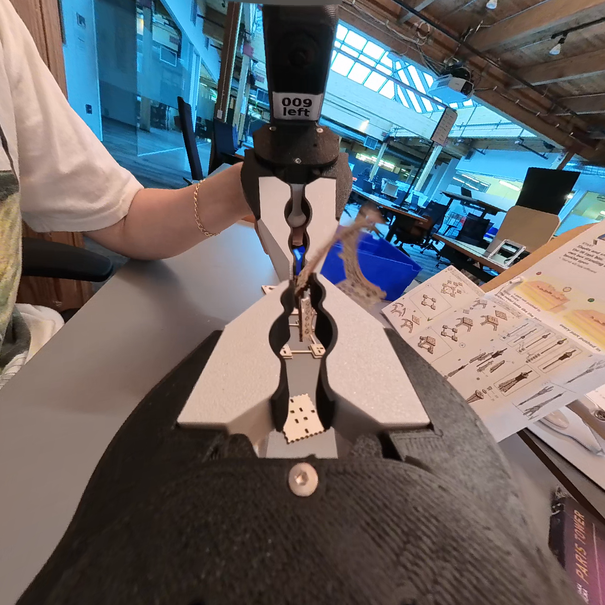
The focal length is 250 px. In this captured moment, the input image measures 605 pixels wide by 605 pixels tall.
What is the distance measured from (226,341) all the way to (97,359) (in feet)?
0.794

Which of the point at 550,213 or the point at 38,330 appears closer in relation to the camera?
the point at 38,330

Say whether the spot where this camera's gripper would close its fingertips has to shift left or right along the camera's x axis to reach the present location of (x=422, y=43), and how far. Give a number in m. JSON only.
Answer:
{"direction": "right", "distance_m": 1.933}

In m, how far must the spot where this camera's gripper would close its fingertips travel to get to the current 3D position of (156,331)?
0.237

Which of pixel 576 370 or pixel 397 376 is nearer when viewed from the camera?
pixel 397 376

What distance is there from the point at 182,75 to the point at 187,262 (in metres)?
6.379

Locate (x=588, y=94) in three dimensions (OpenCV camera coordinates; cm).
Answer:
(486.9, -353.4, 431.7)

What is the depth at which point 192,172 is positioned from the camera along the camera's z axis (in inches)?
50.14

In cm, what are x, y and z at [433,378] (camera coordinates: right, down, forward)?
(3.9, 2.2, 7.5)

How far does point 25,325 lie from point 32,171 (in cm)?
16.6

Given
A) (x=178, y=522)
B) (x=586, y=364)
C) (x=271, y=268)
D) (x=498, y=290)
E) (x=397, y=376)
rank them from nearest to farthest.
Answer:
(x=178, y=522)
(x=397, y=376)
(x=586, y=364)
(x=498, y=290)
(x=271, y=268)

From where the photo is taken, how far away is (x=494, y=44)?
3693 mm

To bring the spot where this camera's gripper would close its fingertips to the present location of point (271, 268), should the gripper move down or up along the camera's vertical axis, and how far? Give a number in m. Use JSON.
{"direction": "up", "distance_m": 0.060}

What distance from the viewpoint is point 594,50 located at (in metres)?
3.559

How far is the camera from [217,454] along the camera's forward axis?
2.37 inches

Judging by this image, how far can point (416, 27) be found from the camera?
156.72 inches

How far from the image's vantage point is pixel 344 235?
15.1 centimetres

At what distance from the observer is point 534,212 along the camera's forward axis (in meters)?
1.588

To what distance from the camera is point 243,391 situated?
71 mm

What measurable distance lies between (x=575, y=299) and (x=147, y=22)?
646.5cm

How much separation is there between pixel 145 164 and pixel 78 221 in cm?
470.3

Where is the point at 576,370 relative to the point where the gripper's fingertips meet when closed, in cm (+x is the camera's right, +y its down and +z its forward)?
(30.9, 9.1, 13.4)

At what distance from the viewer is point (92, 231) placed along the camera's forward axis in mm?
346

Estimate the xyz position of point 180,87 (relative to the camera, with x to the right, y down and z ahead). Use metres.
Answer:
(-2.308, -4.059, 4.798)

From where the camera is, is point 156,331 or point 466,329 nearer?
point 156,331

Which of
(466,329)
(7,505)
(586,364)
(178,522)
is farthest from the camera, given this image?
(466,329)

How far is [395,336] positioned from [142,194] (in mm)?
398
